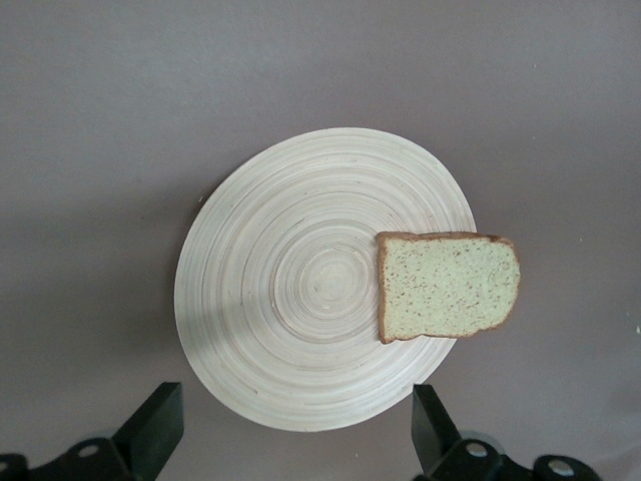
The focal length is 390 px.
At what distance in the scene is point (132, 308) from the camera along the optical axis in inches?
13.28

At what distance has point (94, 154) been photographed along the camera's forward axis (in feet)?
0.98

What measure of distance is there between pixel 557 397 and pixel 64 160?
2.222 ft

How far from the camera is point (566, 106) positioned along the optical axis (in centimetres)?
44.0

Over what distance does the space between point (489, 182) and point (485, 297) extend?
0.13 m

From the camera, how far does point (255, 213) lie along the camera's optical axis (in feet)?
1.07

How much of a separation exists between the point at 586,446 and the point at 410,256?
53.5 cm

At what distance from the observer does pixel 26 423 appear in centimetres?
33.1

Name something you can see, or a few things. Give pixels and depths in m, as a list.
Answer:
- plate [290, 291]: 0.370 m

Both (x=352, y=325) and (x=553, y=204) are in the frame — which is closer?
(x=352, y=325)

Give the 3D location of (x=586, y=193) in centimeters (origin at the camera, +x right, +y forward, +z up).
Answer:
(33.2, 48.6, 6.4)

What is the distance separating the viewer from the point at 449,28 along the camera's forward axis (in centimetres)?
36.9

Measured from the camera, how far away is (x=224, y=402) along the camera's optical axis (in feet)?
1.16

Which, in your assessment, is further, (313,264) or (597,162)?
(597,162)

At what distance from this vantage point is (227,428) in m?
0.40

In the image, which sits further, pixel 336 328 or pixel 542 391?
pixel 542 391

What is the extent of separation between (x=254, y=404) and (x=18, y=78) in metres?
0.32

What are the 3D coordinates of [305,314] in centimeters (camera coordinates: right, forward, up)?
(-1.7, 38.1, -6.8)
